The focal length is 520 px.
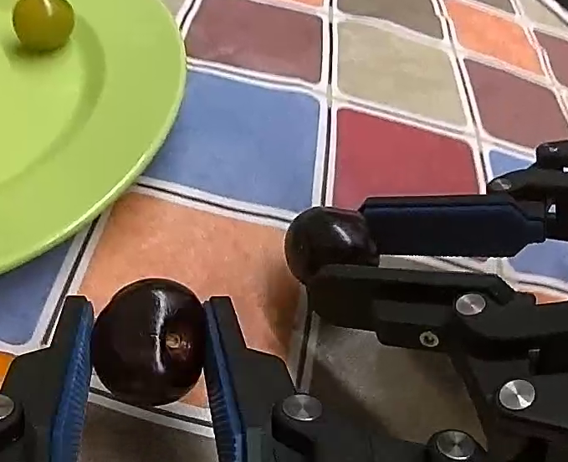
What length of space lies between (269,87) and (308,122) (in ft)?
0.085

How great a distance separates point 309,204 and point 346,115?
5.6 cm

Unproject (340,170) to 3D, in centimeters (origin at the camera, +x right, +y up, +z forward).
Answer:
(2.3, 2.4, 20.5)

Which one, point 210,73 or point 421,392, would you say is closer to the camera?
point 421,392

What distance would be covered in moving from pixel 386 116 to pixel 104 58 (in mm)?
129

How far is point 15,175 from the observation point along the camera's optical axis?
6.46 inches

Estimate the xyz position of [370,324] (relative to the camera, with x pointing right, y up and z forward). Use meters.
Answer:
(0.024, -0.025, 0.136)

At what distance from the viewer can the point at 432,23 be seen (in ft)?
0.964

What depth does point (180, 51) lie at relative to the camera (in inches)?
7.70

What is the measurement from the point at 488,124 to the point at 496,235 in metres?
0.123

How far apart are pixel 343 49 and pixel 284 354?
16.6cm

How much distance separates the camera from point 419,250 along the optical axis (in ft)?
0.521

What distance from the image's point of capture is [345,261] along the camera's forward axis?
0.147 metres

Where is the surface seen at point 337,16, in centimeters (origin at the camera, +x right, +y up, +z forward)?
(3.5, 12.0, 27.6)

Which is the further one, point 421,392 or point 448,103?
point 448,103

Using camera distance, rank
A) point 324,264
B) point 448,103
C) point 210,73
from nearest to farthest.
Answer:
1. point 324,264
2. point 210,73
3. point 448,103

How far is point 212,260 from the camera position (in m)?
0.170

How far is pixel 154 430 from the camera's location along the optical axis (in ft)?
0.441

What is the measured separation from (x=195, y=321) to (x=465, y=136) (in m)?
0.175

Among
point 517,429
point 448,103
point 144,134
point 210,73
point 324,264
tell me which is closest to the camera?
point 517,429

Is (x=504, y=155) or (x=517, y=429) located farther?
(x=504, y=155)

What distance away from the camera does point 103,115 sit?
178 millimetres

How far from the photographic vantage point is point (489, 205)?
141 mm
